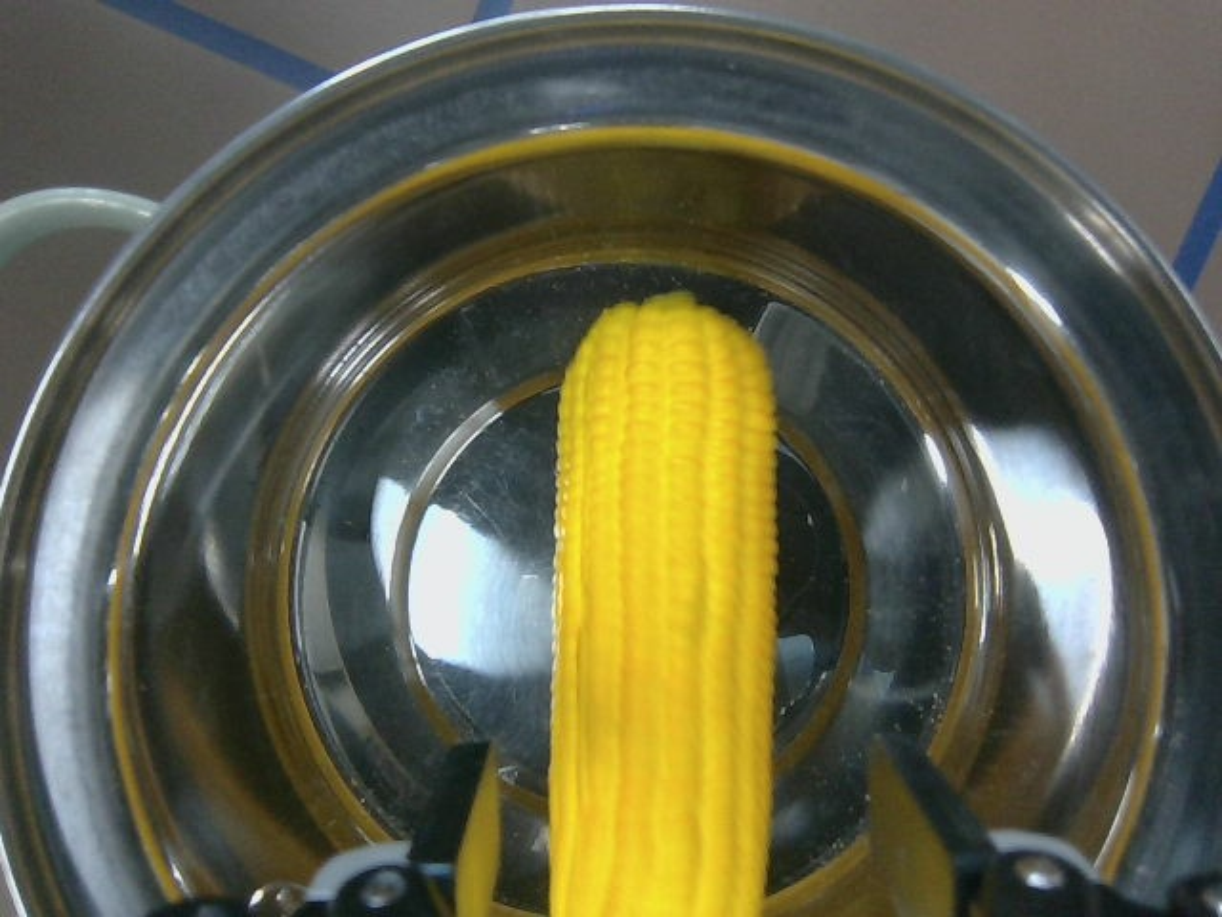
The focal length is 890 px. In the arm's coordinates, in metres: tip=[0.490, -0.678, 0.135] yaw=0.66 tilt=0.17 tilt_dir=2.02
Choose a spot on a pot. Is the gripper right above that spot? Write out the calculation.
Pot: at (277, 535)
Where the gripper would land: (662, 722)
Gap right in the picture ≈ -0.095 m
Gap up in the picture ≈ 0.044 m
Picture right, in the arm's axes = (cos(yaw), sin(yaw)) = (cos(0.66), sin(0.66)) = (0.790, 0.613)
Picture up, in the arm's axes = (-sin(yaw), cos(yaw)) = (-0.613, 0.790)
Move = gap right × picture right + gap up × picture up = -0.095 × (0.790, 0.613) + 0.044 × (-0.613, 0.790) = (-0.102, -0.023) m
Target = tip + move = (0.490, -0.678) + (-0.102, -0.023) = (0.388, -0.701) m
Length of the move = √((-0.102)² + (-0.023)²) = 0.105 m
Lined up (within 0.02 m)? 0.105 ≥ 0.02, so no
